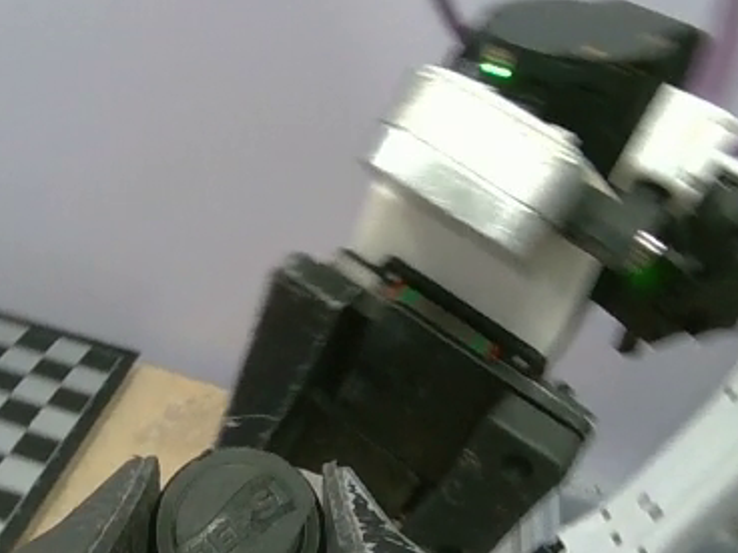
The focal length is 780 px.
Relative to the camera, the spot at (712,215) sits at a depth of 285 mm.
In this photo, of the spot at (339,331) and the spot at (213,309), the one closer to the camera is the spot at (339,331).
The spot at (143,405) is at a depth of 771 mm.
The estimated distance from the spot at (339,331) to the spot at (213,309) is 627 mm.
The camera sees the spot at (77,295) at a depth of 828 mm.
